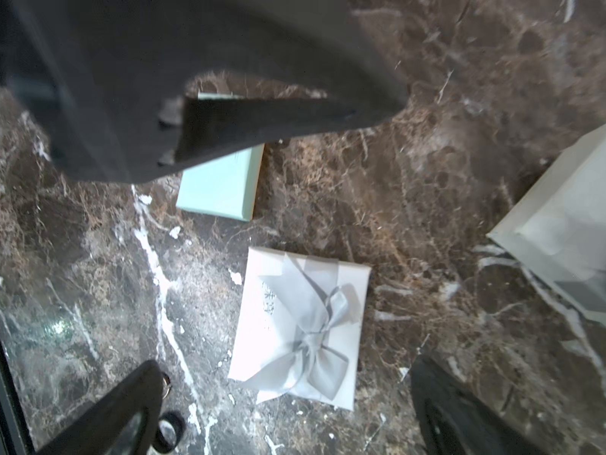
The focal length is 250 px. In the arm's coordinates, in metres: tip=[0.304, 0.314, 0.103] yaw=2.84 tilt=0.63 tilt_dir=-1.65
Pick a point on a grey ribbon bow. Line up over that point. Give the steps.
Grey ribbon bow: at (300, 326)
Going straight down, the gripper lands at: (298, 337)
Gap right in the picture ~ 0.000 m
Gap up in the picture ~ 0.005 m
Picture right, in the arm's axes = (cos(yaw), sin(yaw)) = (cos(2.84), sin(2.84)) = (-0.955, 0.297)
Picture up, in the arm's axes = (-sin(yaw), cos(yaw)) = (-0.297, -0.955)
Move = gap right * picture right + gap up * picture up = 0.000 * (-0.955, 0.297) + 0.005 * (-0.297, -0.955) = (-0.001, -0.005) m
Goal = tip + move = (0.304, 0.314) + (-0.001, -0.005) = (0.303, 0.309) m
Length of the move = sqrt((-0.001)**2 + (-0.005)**2) = 0.005 m
Lined up already (within 0.02 m)? 0.005 < 0.02, so yes
